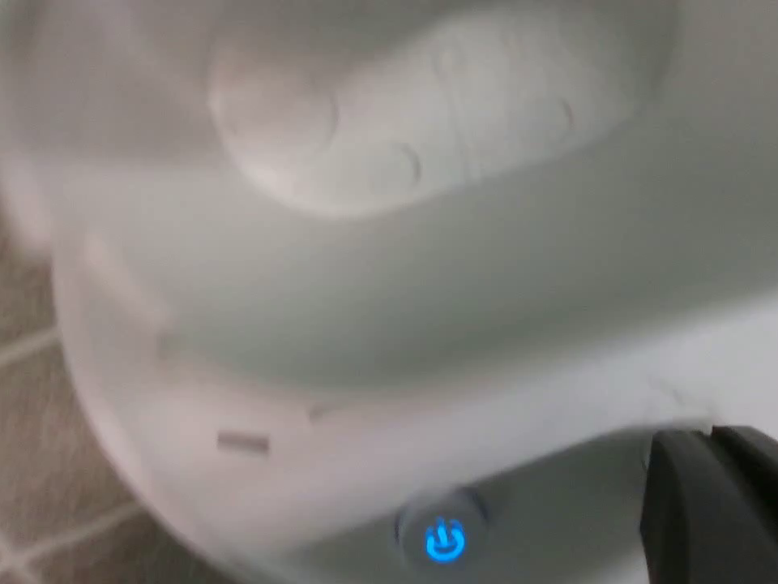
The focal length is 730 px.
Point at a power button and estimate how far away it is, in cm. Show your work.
Location: (442, 521)
Opposite edges: (398, 540), (486, 523)
Apparent size = √((486 − 398)² + (540 − 523)²) = 90 px
Actual size ≈ 1.5 cm
Depth = focal length × actual size ÷ apparent size = 730 × 1.5 ÷ 90 = 12.2 cm
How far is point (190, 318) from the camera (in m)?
0.106
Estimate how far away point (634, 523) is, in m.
0.130
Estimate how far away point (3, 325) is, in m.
0.129
